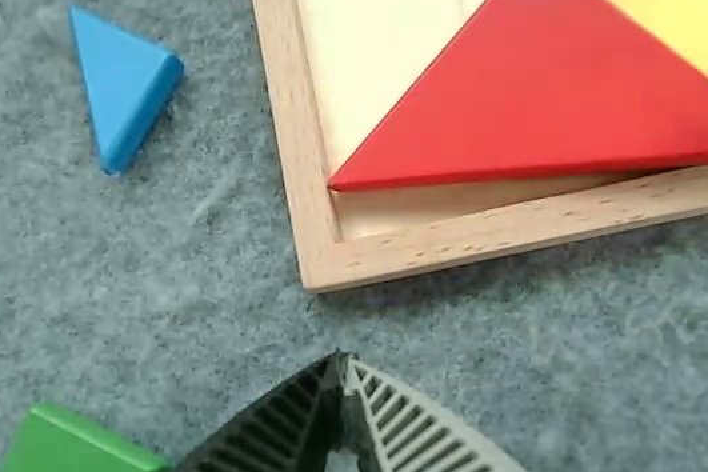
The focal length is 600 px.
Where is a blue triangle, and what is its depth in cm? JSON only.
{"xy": [132, 75], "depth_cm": 15.0}
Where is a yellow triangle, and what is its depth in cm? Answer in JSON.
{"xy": [680, 2], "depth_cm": 13.1}
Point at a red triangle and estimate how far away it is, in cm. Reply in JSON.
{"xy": [551, 86], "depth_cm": 13.2}
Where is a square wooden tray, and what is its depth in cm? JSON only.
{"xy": [355, 239], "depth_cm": 13.5}
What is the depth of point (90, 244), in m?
0.15
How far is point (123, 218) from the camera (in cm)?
15.4
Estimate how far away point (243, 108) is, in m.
0.15
